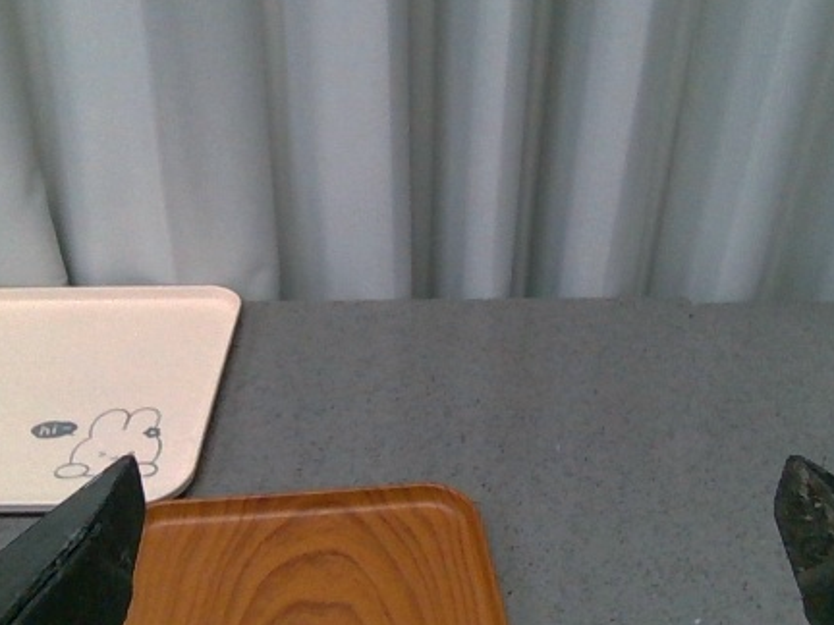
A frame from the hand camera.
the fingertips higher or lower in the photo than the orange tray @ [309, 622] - Higher
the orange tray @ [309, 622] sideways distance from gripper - Left: 2 inches
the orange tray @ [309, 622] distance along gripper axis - 7 inches
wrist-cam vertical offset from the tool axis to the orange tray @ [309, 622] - Down: 11 inches
